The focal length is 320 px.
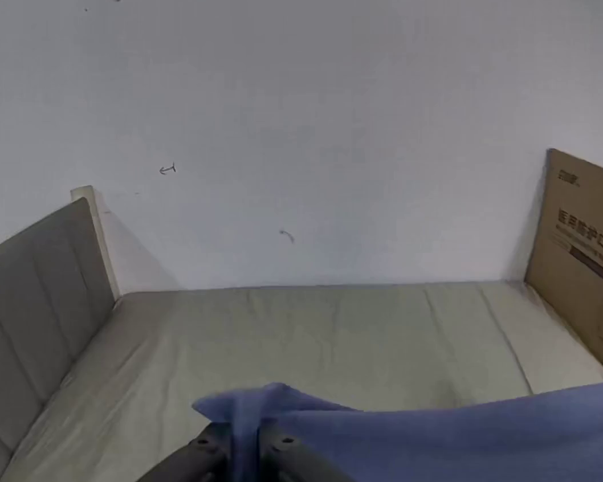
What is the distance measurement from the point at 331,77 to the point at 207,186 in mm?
459

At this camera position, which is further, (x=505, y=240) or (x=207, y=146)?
(x=505, y=240)

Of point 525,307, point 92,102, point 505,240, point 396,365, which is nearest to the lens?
point 396,365

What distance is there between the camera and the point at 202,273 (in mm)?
986

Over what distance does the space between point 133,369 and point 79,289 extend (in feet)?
0.93

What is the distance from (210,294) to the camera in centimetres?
96.1

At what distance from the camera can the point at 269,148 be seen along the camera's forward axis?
2.859 feet

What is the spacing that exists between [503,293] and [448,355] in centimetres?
44.6

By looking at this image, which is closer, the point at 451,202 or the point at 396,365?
the point at 396,365

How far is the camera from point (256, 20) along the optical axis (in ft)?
2.43

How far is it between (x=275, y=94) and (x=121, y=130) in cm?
44.4

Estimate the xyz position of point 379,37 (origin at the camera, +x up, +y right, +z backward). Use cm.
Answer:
(55.8, 23.3, -78.1)

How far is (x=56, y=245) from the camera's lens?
0.64 meters

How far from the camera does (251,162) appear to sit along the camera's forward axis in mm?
882

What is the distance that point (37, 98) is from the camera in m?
0.72

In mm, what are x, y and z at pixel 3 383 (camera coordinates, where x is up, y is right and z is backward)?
(-255, -561, -388)

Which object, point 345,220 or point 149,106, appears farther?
point 345,220

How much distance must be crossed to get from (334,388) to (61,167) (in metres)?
1.00

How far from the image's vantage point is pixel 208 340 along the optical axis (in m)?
0.75

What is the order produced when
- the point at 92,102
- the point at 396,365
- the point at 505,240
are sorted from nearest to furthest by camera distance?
the point at 396,365
the point at 92,102
the point at 505,240

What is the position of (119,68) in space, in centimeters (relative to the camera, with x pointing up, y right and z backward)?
(50.8, -47.7, -73.8)

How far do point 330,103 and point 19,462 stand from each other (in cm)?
110.8

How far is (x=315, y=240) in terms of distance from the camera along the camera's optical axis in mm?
978
